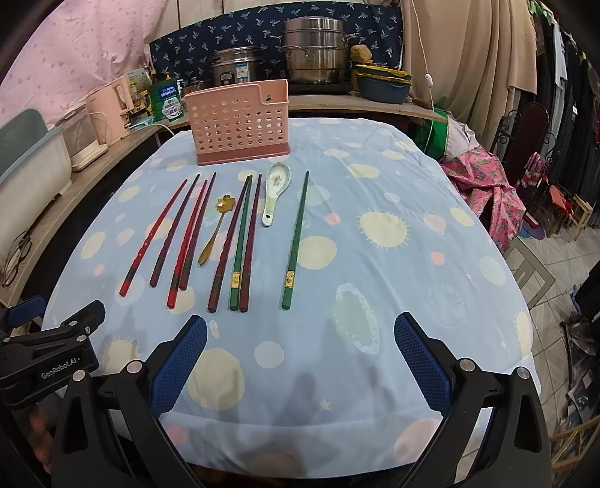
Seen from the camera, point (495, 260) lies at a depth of 23 cm.
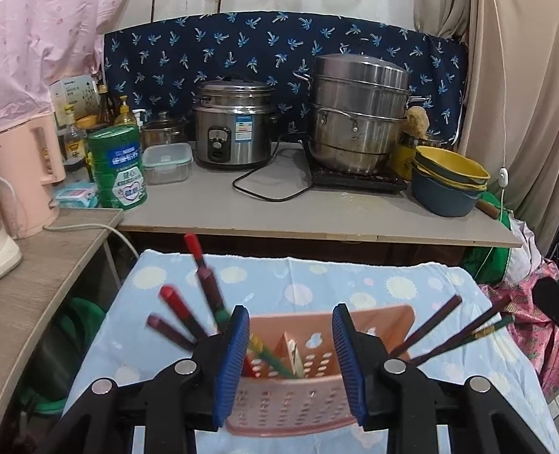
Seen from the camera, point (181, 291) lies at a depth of 44 cm.
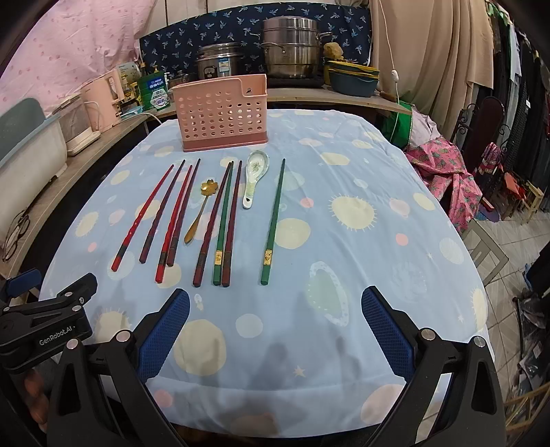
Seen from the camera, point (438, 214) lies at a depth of 27 cm.
